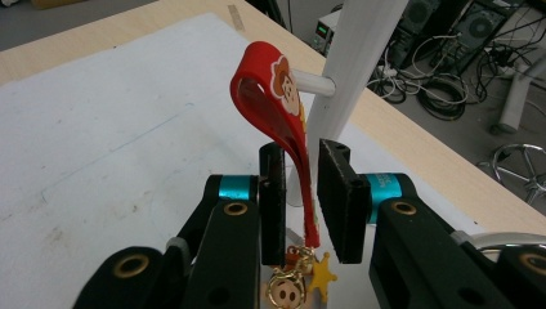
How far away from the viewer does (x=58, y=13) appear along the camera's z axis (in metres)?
1.339

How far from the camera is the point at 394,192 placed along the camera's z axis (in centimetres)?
7.9

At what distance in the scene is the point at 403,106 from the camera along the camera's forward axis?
4.027ft

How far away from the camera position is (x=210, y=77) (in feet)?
1.010

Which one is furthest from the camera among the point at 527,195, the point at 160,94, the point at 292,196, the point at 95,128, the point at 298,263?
the point at 527,195

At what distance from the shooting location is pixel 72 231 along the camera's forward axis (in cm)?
20.6

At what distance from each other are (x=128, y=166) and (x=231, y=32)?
0.216 m

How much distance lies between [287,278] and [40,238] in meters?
0.180

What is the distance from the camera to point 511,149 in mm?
1054

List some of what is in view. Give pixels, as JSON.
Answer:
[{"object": "red keychain strap", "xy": [283, 110]}]

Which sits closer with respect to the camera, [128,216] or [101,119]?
[128,216]

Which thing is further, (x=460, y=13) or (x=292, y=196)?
(x=460, y=13)

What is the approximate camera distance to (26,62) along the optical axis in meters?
0.315

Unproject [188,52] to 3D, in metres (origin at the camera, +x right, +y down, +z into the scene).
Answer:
(-0.099, -0.120, 0.329)

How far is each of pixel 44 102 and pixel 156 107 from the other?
0.105 m

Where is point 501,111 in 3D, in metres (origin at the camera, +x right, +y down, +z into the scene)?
(1.006, -0.188, 1.220)

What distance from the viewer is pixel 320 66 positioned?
35.4 centimetres

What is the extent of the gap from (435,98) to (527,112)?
438mm
